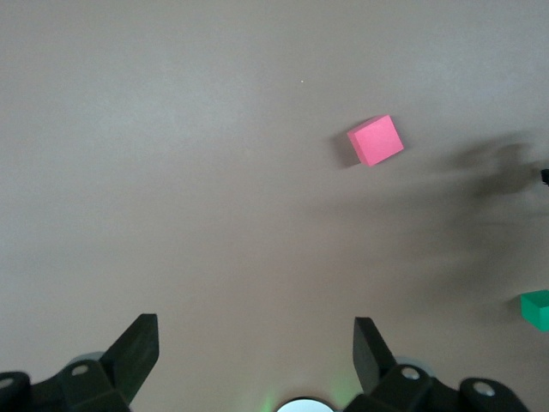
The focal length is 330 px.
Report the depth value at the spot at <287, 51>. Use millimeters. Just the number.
542
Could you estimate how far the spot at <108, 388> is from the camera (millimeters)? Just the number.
93
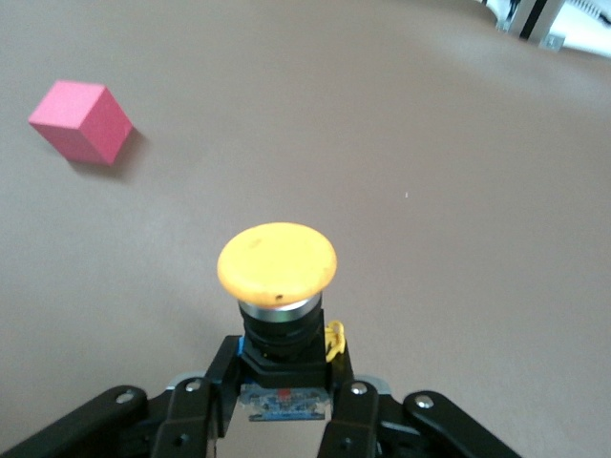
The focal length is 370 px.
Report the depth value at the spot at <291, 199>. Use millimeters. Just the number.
369
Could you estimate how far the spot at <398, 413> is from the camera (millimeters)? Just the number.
112
